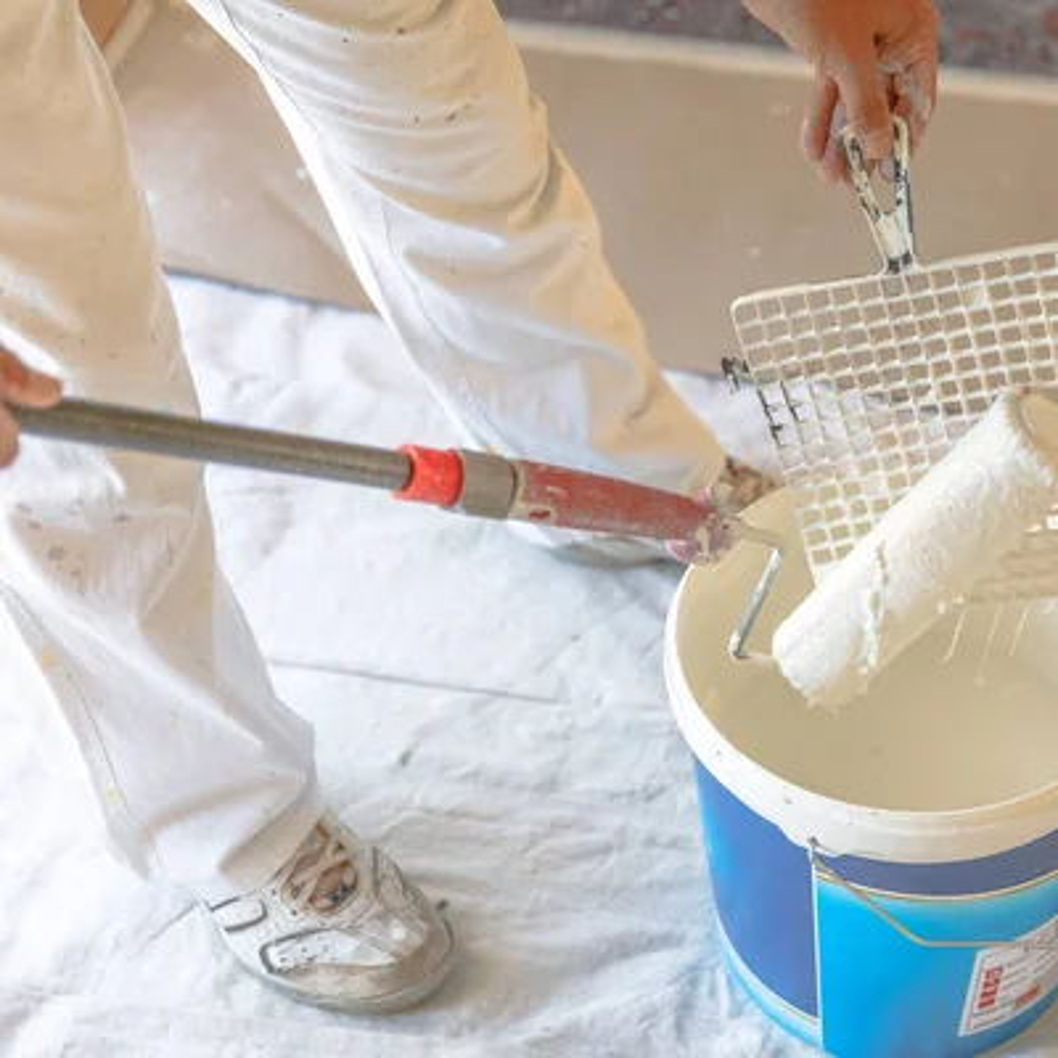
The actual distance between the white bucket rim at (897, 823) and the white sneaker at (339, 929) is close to 1.6 feet.
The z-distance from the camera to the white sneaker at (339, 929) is 6.3 feet.
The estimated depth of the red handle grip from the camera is 5.1 feet.
